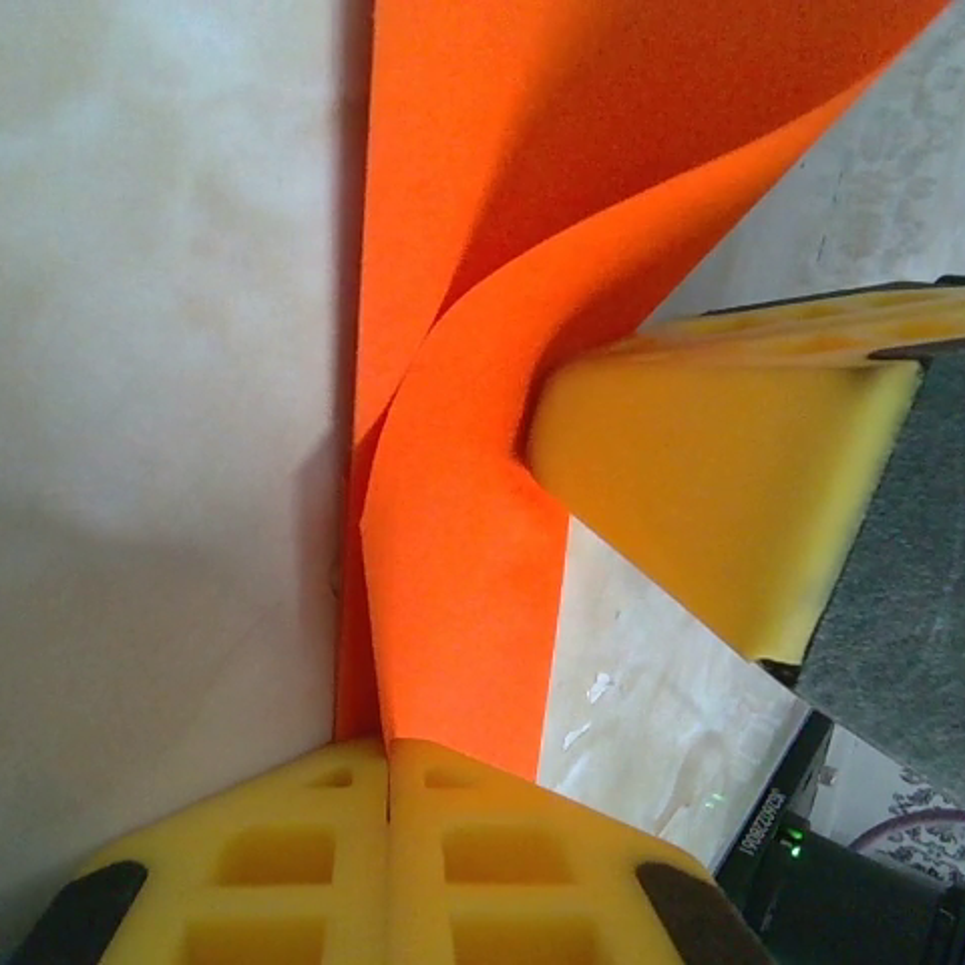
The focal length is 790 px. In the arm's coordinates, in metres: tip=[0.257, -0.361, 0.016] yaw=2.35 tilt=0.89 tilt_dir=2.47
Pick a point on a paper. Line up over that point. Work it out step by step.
Paper: at (457, 584)
Spot straight below the gripper: (371, 767)
Offset right in the picture ≈ 0.014 m
Offset up in the picture ≈ 0.020 m
Picture right, in the arm's axes = (cos(yaw), sin(yaw)) = (cos(2.35), sin(2.35)) = (-0.703, 0.711)
Picture up, in the arm's axes = (-sin(yaw), cos(yaw)) = (-0.711, -0.703)
Move = offset right × picture right + offset up × picture up = 0.014 × (-0.703, 0.711) + 0.020 × (-0.711, -0.703) = (-0.024, -0.004) m
Goal = tip + move = (0.257, -0.361) + (-0.024, -0.004) = (0.233, -0.365) m
Distance to move = √((-0.024)² + (-0.004)²) = 0.024 m
Lined up to begin with (within 0.02 m)? 0.024 ≥ 0.02, so no
